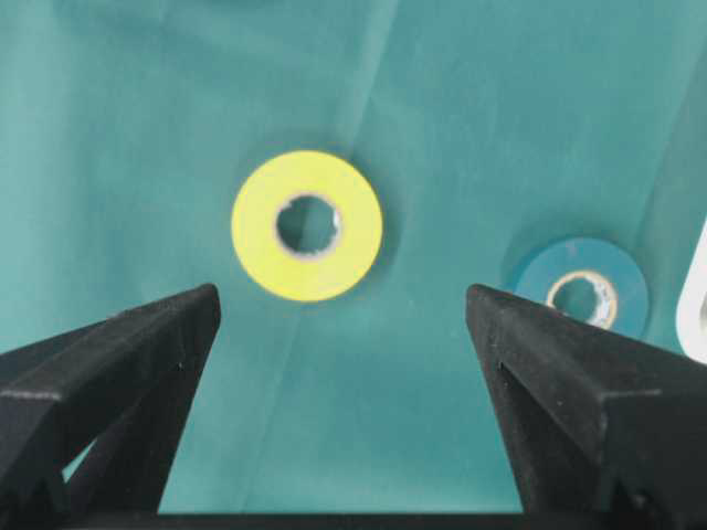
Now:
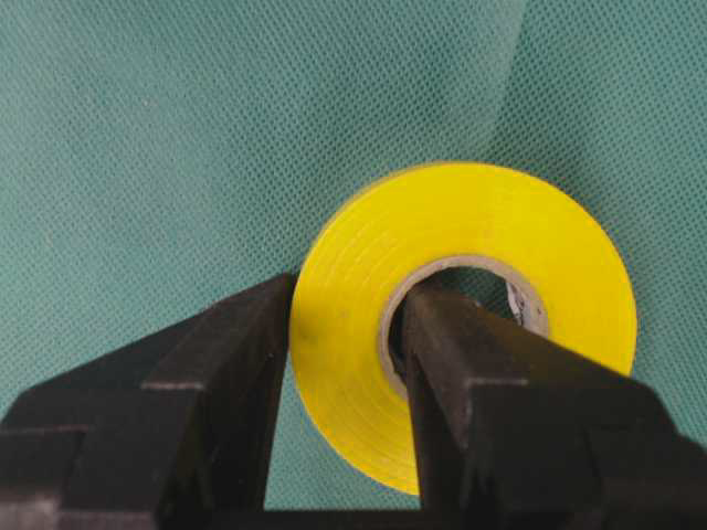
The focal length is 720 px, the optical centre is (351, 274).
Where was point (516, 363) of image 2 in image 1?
on the gripper
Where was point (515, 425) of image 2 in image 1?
on the gripper
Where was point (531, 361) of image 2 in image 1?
on the gripper
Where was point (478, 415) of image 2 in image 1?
on the gripper
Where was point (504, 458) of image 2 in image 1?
on the gripper
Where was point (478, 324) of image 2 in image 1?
on the gripper
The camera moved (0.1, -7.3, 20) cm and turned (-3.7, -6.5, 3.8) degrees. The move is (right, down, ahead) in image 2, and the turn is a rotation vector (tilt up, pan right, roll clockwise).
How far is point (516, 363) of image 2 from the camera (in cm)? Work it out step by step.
In image 1: it moves with the camera, so can't triangulate
Estimated depth ≈ 9.7 cm
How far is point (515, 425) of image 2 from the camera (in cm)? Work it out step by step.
In image 1: it moves with the camera, so can't triangulate
Estimated depth ≈ 8.1 cm
